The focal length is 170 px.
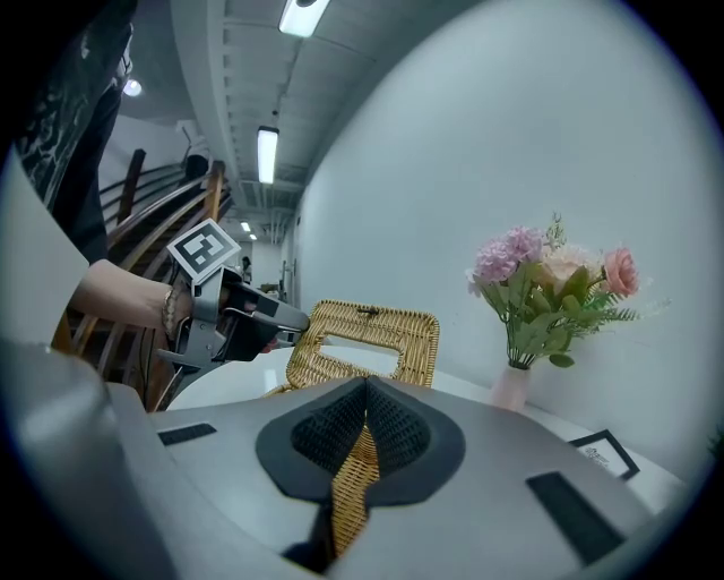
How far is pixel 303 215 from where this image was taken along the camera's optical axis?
2397 millimetres

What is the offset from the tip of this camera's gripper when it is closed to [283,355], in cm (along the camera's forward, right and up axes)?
(33.8, -22.3, -12.5)

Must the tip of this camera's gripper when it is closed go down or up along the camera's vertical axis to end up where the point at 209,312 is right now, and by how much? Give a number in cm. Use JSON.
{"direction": "up", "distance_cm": 3.3}

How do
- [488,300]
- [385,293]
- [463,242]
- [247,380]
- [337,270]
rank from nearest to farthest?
[488,300] → [247,380] → [463,242] → [385,293] → [337,270]

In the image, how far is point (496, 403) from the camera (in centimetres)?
19.3

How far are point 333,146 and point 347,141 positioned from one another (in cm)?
41.5

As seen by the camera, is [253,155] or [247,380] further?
[253,155]

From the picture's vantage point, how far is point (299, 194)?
2.921 m

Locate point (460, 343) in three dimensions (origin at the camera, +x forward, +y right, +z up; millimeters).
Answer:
(396, 246, -131)

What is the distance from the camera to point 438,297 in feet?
1.516

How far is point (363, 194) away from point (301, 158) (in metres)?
2.179

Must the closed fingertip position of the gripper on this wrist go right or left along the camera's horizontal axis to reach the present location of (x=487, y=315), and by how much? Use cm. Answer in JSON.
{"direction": "right", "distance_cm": 28.6}

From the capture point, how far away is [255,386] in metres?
0.300

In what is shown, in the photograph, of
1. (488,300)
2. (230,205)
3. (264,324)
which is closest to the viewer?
(264,324)

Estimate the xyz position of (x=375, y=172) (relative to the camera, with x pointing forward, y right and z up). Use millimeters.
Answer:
(729, 50, 576)

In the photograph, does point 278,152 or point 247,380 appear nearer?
point 247,380

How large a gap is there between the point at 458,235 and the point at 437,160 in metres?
0.260

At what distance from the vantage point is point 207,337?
0.145m

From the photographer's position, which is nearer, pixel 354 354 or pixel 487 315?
pixel 487 315

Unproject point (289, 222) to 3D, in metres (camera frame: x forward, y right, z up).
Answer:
(3.570, -1.721, 1.590)

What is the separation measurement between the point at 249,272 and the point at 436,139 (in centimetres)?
450.3

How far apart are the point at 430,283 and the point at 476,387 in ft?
0.988

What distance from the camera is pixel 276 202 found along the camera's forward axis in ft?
10.600

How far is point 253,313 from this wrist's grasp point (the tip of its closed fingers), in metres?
0.141

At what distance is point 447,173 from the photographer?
1.333 feet

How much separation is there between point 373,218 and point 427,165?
331 millimetres

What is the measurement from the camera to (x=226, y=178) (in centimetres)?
211.2
